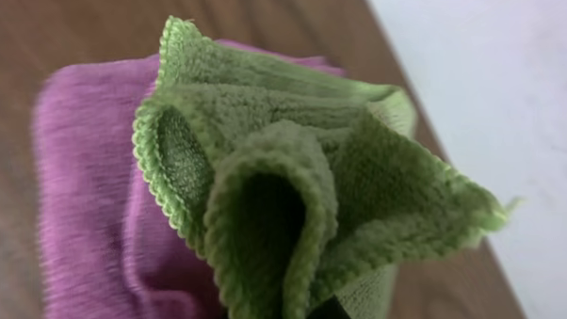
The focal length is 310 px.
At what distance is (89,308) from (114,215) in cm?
3.2

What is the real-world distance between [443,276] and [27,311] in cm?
27.5

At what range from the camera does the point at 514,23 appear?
0.22 m

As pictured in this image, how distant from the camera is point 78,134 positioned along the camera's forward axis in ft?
0.35

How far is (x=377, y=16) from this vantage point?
0.26 metres

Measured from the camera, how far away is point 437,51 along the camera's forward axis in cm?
25.1

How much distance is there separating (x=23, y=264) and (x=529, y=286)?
416 mm

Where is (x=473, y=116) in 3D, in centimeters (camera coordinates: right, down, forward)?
(16.4, -3.7, 26.3)

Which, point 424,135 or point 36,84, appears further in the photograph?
point 424,135

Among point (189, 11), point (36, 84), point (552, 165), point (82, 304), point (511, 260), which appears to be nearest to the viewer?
point (82, 304)

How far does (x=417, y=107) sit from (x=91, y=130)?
0.25 m

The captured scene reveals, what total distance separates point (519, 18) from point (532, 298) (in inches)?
11.11

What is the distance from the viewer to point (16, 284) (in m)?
0.12

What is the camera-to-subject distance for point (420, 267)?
24.3 cm

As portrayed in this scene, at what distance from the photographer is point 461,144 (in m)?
0.28

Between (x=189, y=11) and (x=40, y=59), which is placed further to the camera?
(x=189, y=11)

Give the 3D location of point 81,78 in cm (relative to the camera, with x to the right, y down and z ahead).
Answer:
(-7.5, -3.0, 11.1)

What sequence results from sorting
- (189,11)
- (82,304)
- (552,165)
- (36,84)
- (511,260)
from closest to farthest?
(82,304) → (36,84) → (189,11) → (552,165) → (511,260)

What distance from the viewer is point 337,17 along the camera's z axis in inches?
9.10

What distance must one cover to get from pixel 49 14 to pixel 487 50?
28.3 cm

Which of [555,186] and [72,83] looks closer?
[72,83]

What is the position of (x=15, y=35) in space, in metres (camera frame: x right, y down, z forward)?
(-0.115, -0.053, 0.129)

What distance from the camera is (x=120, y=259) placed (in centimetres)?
10.6
